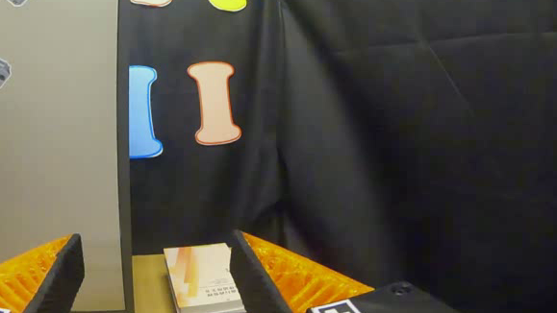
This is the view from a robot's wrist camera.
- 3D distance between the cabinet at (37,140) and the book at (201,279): 51.2 centimetres
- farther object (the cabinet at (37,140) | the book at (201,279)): The book
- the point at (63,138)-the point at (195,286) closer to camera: The point at (63,138)
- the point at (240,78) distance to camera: 107.2 centimetres
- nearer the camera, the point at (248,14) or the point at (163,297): The point at (163,297)
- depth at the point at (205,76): 97.3 centimetres
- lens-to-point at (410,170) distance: 77.1 centimetres
